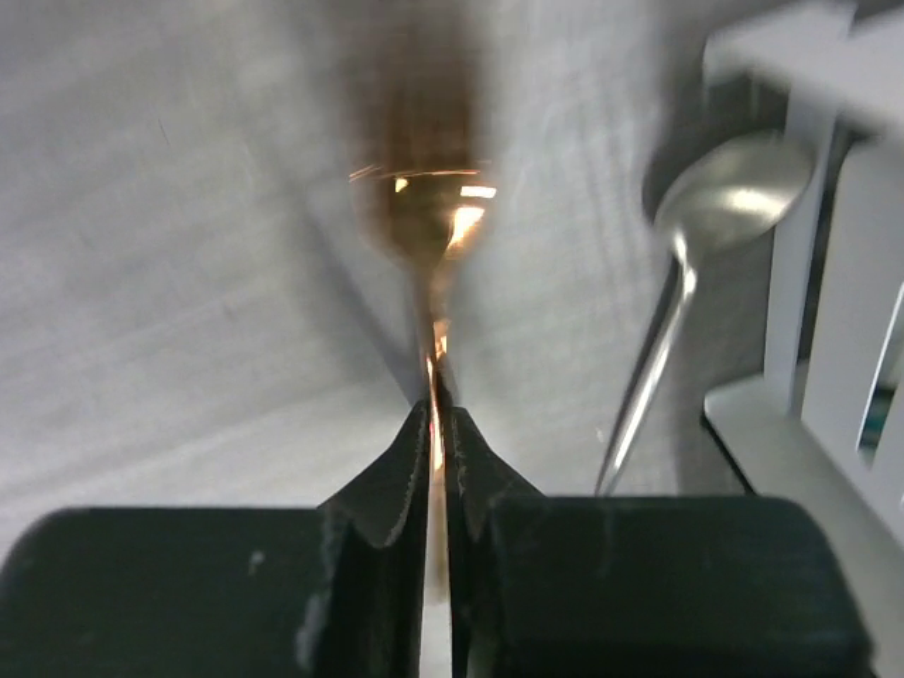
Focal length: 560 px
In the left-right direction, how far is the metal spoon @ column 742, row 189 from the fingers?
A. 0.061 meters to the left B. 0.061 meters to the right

B

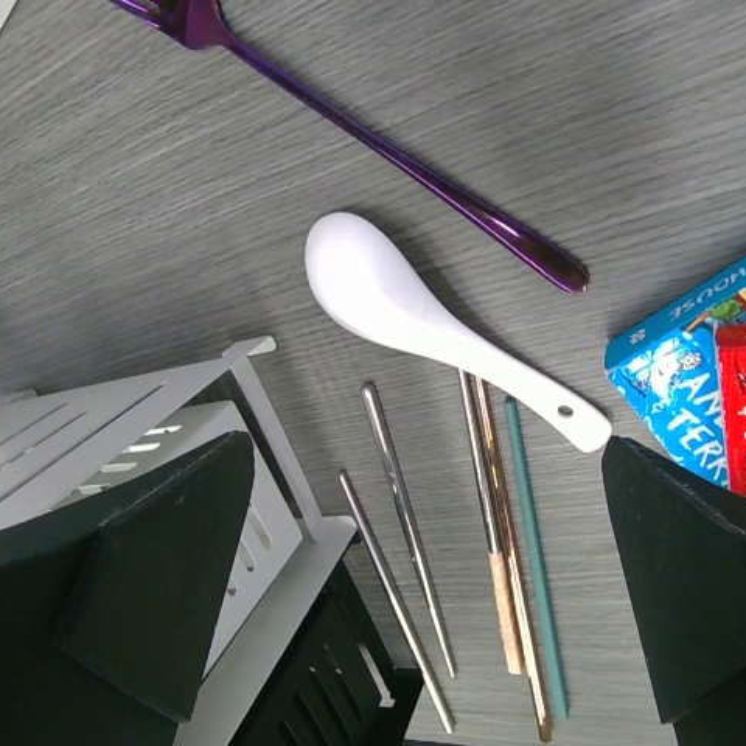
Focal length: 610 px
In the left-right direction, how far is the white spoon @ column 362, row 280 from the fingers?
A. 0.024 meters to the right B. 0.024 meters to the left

B

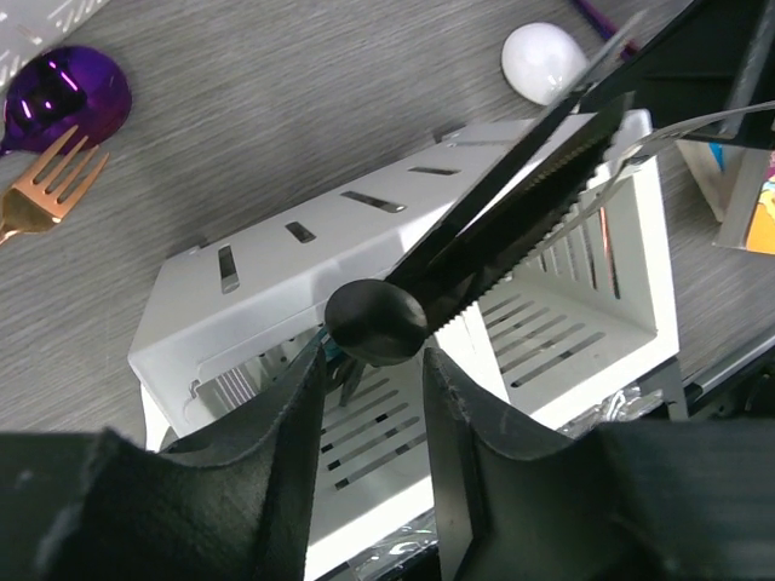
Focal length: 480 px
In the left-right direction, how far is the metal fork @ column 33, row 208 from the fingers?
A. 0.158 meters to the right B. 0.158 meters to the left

B

